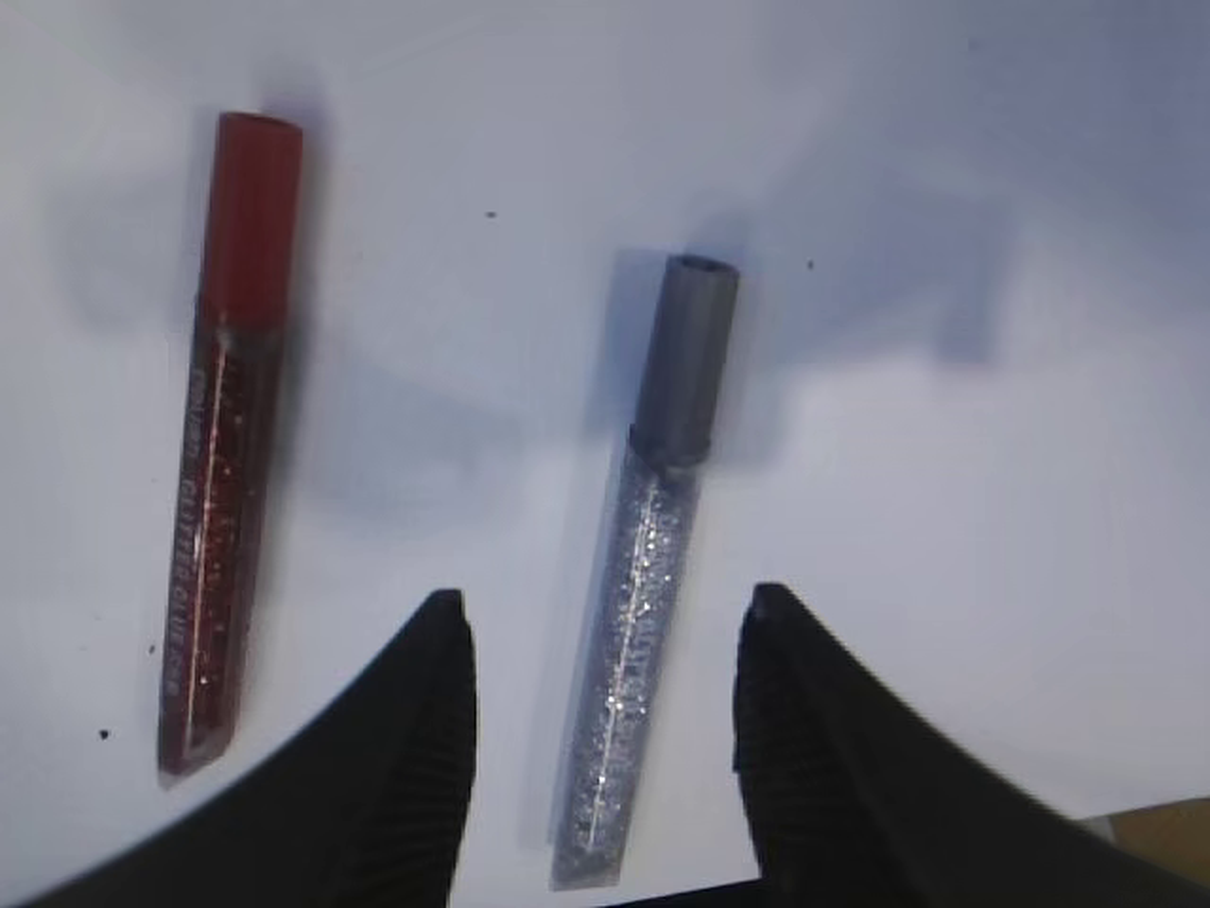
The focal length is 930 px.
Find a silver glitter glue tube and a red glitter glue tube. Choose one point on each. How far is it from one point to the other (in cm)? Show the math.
Silver glitter glue tube: pixel (647, 570), depth ≈ 16.1 cm
Red glitter glue tube: pixel (229, 436), depth ≈ 15.9 cm
Gap in the image plane ≈ 7.5 cm
Depth gap = 16.1 - 15.9 = 0.2 cm
Straight-line distance = √(gap in the image plane² + depth gap²) = √(7.5² + 0.2²) = 7.5 cm
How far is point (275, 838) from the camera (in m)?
0.068
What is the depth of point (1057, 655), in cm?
17.1
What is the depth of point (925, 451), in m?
0.160
